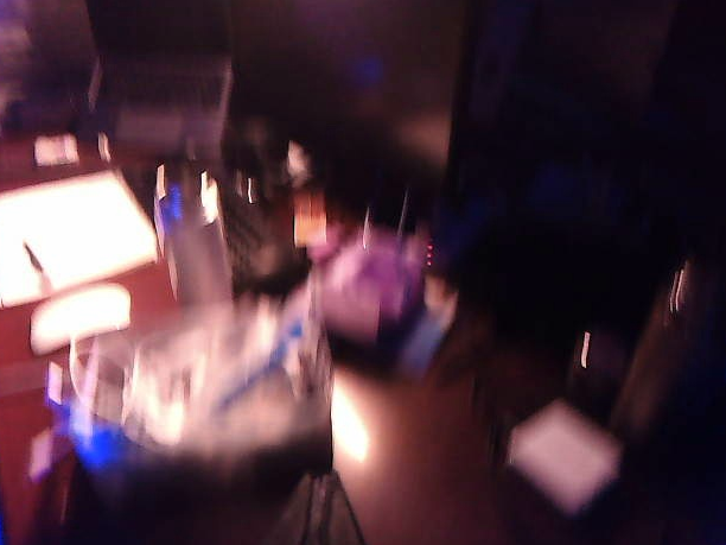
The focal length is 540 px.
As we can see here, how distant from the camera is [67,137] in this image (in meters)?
1.168

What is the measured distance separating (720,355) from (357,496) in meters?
0.335

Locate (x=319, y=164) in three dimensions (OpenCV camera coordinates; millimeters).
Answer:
(-80, -200, 1002)

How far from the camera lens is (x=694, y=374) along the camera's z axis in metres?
0.467

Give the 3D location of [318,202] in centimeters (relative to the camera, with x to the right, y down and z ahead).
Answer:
(-7.6, -12.0, 92.7)

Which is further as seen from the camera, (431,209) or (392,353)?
(431,209)

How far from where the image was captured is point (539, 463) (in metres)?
0.490

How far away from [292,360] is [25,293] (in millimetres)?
443

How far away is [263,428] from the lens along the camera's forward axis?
18.62 inches

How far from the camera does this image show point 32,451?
528mm

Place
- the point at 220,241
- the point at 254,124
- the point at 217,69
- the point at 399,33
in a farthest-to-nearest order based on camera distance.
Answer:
1. the point at 217,69
2. the point at 254,124
3. the point at 399,33
4. the point at 220,241

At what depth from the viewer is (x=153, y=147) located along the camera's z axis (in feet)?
3.666

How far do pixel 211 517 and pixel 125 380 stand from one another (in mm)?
146

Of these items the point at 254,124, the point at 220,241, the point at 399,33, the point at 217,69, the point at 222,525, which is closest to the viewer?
the point at 222,525

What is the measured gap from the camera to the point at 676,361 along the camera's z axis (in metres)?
0.469

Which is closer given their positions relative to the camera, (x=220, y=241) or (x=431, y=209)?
(x=220, y=241)

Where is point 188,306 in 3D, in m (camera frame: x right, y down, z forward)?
(-0.213, 0.042, 0.662)

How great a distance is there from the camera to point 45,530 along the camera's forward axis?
46.2 centimetres

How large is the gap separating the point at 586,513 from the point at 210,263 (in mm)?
458

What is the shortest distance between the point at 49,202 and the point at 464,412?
783mm

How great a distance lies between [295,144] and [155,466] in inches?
27.34

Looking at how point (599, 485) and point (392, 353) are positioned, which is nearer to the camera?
point (599, 485)

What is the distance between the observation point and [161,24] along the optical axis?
115.5cm
